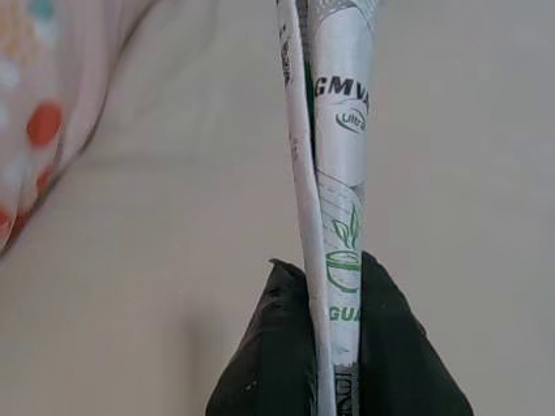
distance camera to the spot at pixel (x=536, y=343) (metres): 0.270
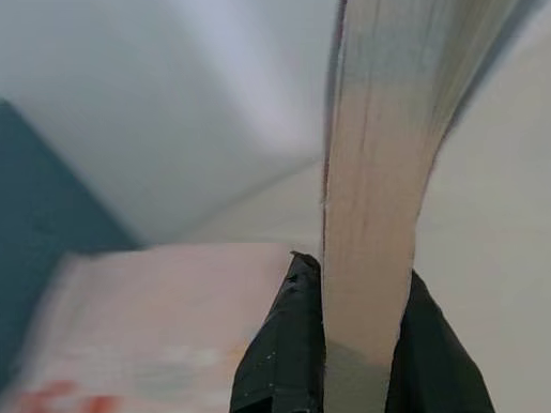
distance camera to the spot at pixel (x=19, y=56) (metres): 0.848
